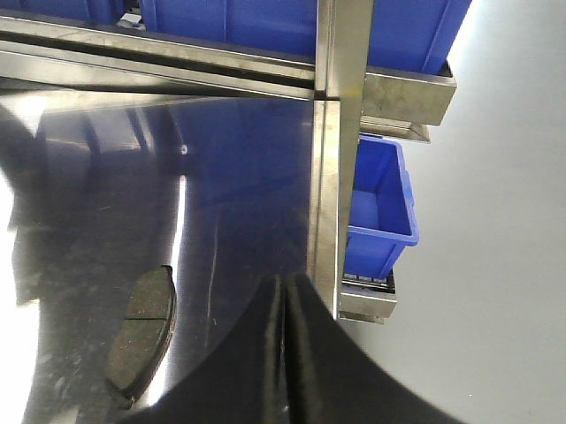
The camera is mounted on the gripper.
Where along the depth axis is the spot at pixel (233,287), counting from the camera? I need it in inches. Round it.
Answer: 15
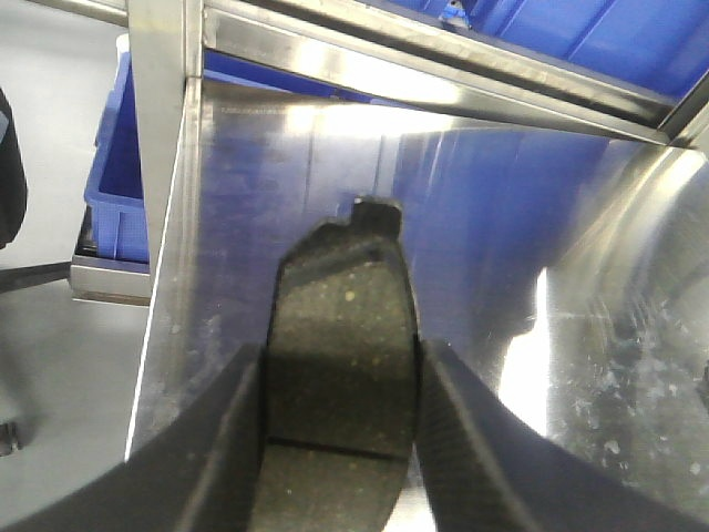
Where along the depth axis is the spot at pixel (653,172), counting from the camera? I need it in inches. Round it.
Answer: 25
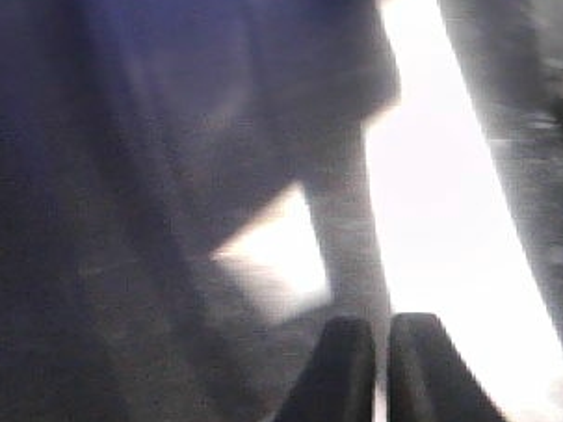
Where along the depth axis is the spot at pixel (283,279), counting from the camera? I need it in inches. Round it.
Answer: 15
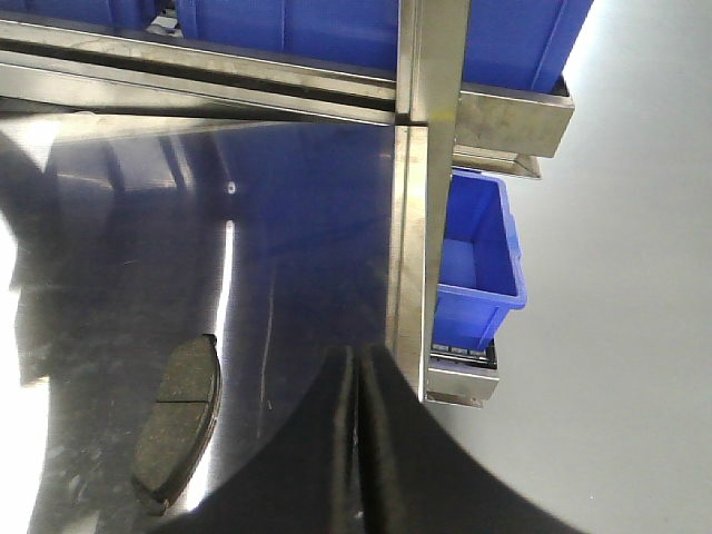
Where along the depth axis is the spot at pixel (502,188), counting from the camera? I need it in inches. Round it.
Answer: 51
